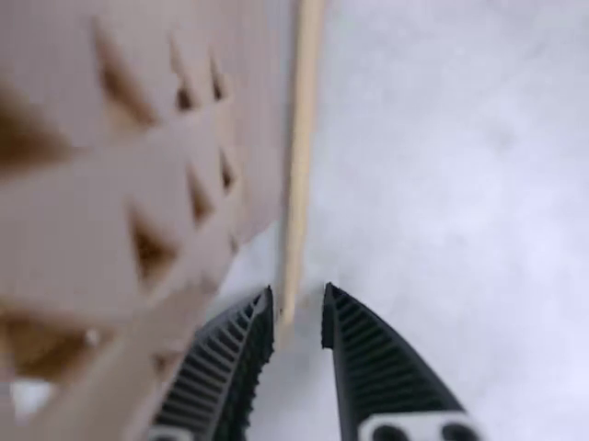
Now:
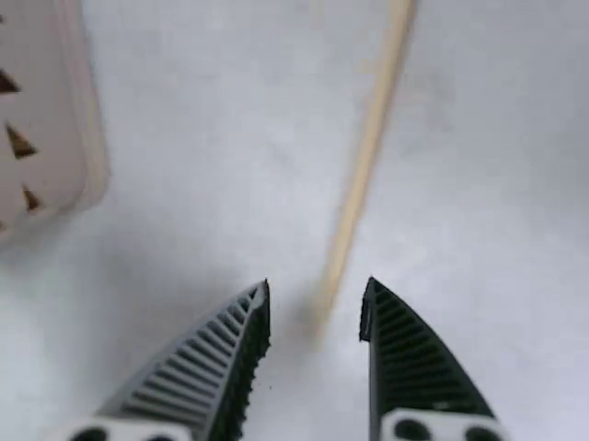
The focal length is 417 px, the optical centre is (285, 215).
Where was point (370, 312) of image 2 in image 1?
on the gripper
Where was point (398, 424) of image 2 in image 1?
on the gripper
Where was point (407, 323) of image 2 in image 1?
on the gripper
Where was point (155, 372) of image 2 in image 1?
on the gripper
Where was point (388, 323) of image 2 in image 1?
on the gripper
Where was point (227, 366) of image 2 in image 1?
on the gripper
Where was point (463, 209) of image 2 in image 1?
out of view
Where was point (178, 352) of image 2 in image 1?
on the gripper
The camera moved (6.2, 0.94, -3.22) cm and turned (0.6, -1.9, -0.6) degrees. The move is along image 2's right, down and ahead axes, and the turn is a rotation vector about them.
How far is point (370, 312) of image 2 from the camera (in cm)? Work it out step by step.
Same point in image 1: it moves with the camera, so can't triangulate
Depth by eye ~ 11.3 cm
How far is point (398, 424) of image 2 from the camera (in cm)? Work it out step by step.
Same point in image 1: it moves with the camera, so can't triangulate
Depth by eye ~ 7.6 cm
